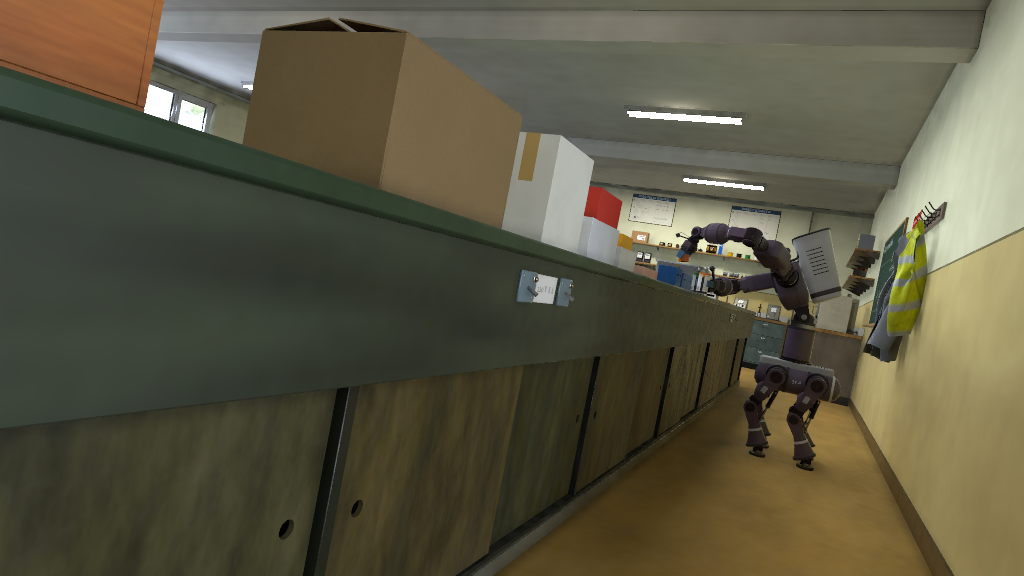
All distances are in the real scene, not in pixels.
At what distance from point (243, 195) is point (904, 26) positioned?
446.8 cm

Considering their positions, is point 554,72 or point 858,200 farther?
point 858,200

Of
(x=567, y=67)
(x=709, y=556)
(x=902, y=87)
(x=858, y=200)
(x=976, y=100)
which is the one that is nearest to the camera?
(x=709, y=556)

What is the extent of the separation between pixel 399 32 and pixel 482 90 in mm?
258

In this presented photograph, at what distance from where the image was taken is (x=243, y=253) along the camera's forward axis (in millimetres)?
778

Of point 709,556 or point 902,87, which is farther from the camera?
point 902,87

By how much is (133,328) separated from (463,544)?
1118 mm

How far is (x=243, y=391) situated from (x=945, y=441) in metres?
2.883

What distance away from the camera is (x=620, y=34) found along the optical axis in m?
4.735

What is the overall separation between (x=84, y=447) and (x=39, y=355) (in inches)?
6.30

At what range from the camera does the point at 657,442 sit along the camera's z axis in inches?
140.94

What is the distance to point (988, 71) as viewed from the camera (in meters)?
3.370

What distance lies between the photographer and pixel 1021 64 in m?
2.691

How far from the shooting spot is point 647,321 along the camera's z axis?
2745mm

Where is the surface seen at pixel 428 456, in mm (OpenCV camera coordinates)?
(-174, 350, 1348)

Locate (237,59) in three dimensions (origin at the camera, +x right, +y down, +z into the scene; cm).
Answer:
(-354.0, -294.7, 836.3)

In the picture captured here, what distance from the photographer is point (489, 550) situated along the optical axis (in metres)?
1.758

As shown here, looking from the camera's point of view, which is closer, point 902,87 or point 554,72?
point 902,87

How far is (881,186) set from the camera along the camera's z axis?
760.2cm

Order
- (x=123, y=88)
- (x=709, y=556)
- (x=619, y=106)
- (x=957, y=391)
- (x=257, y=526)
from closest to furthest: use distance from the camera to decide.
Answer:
(x=123, y=88)
(x=257, y=526)
(x=709, y=556)
(x=957, y=391)
(x=619, y=106)

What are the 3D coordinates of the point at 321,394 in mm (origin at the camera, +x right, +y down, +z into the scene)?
(-304, 170, 1036)

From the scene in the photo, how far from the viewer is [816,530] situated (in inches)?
105.96

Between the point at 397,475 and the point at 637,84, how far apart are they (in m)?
5.784
